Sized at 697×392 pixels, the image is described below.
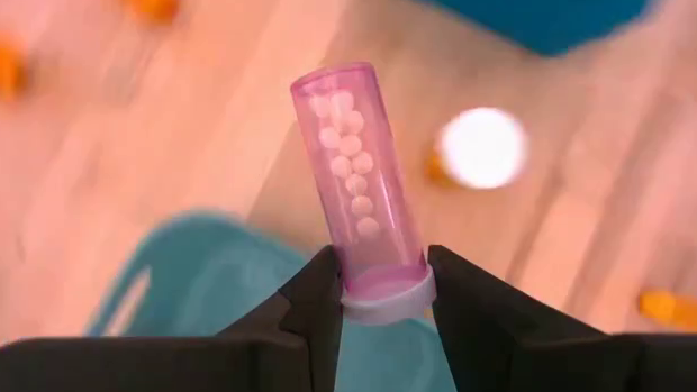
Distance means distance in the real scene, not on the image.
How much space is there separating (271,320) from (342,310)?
0.03 m

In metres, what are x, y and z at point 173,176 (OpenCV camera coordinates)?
(-0.123, -0.013, 0.257)

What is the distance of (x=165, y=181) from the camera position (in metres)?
0.26

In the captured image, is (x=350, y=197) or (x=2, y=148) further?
(x=2, y=148)

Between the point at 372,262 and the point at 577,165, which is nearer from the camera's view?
the point at 372,262

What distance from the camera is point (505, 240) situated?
26.0cm

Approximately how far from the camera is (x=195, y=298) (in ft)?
0.82

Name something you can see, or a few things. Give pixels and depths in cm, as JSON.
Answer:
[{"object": "pink bottle", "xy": [358, 187], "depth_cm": 9.7}]

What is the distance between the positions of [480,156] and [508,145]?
1.7 centimetres

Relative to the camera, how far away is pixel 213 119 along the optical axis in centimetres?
25.9

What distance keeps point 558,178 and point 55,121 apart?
0.36 meters

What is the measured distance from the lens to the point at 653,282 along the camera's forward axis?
0.856ft

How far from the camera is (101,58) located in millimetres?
260

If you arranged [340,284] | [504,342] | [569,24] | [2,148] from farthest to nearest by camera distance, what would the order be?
[2,148] > [569,24] > [340,284] > [504,342]

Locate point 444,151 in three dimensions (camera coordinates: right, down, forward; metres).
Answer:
(0.052, -0.024, 0.197)

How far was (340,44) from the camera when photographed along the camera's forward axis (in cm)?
26.4

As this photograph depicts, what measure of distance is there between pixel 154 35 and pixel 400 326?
10.67 inches

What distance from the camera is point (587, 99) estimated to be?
26.6 cm
